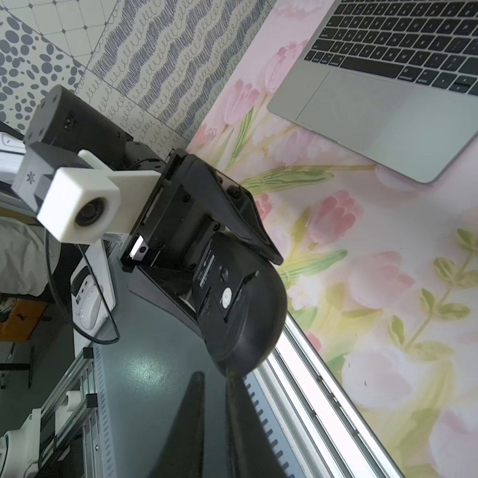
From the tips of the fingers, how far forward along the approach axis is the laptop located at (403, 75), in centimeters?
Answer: around 31.9 cm
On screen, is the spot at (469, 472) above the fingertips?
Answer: no
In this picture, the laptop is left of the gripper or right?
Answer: right
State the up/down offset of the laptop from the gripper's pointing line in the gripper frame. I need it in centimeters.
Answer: up by 10.3 cm
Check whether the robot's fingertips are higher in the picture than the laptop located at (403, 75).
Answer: no
